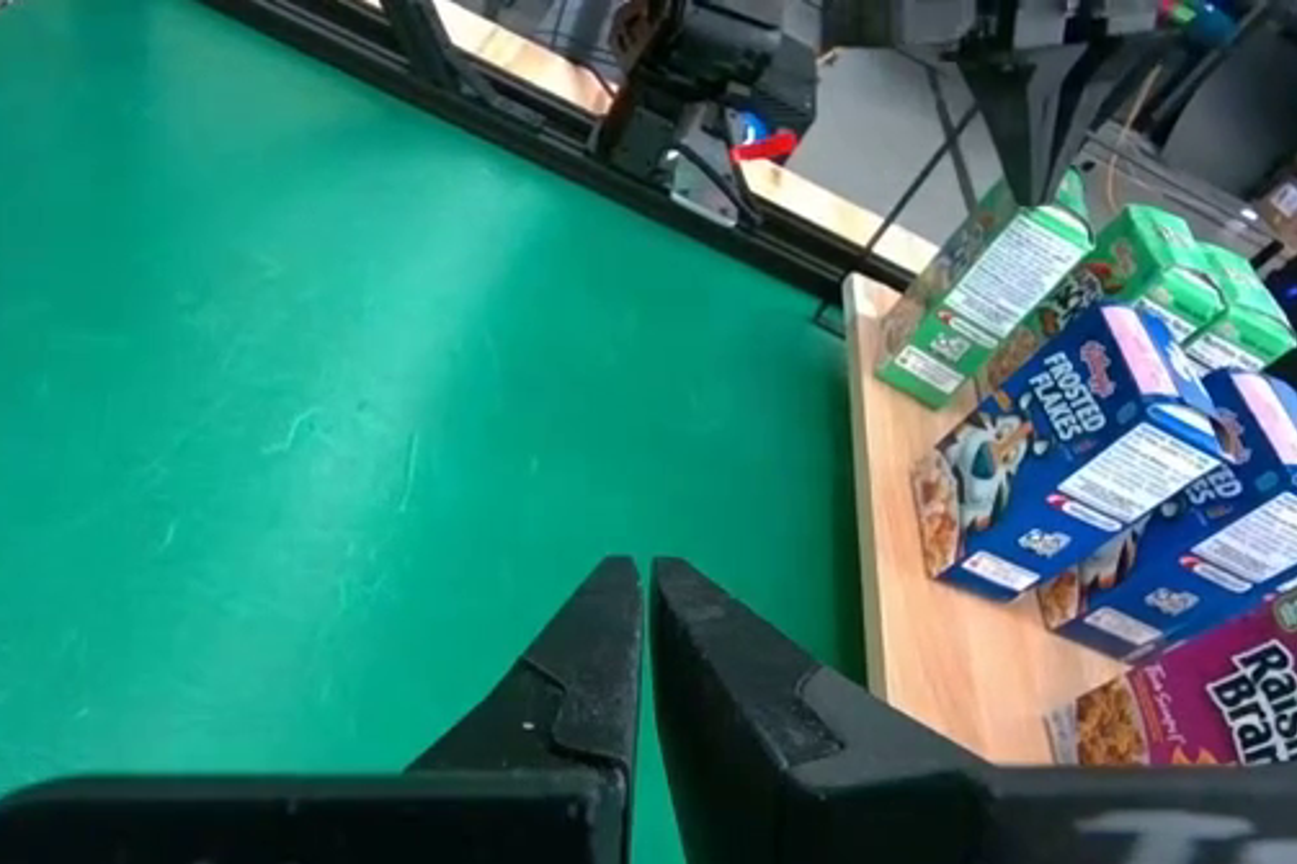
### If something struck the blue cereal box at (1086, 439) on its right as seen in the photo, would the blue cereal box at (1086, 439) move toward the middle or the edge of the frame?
the middle

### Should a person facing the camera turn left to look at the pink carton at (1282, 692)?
yes

